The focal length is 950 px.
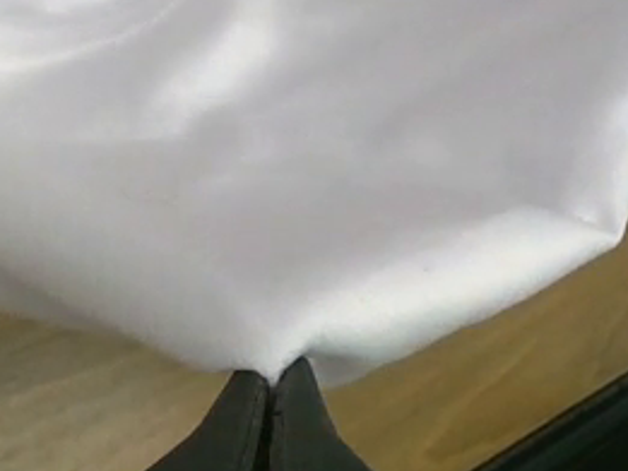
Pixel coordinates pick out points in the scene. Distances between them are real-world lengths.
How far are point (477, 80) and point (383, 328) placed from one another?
99 millimetres

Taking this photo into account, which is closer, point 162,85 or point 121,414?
point 162,85

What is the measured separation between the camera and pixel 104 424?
0.30 m

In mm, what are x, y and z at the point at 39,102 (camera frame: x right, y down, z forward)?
(-72, -35, 248)

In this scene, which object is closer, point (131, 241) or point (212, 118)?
point (131, 241)

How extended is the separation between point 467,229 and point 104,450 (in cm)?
17.8

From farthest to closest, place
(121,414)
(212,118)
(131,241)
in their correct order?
(121,414), (212,118), (131,241)

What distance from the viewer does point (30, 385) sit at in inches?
11.27

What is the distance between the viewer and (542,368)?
1.495ft

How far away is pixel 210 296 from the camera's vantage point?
0.471 feet

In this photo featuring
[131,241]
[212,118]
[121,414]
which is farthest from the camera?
[121,414]

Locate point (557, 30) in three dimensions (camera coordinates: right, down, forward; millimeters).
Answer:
(61, -52, 240)

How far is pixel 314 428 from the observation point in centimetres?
11.2

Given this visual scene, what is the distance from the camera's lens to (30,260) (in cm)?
17.6

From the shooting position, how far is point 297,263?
0.494ft

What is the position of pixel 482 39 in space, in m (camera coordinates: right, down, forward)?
(0.044, -0.051, 0.246)

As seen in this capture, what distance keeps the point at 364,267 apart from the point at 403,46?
0.12m

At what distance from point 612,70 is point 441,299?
0.09 metres

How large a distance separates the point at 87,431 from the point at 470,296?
177 mm

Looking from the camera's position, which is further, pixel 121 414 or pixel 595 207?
pixel 121 414

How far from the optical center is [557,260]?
171 mm

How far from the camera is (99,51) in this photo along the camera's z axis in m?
0.27

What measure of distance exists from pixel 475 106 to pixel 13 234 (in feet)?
0.35
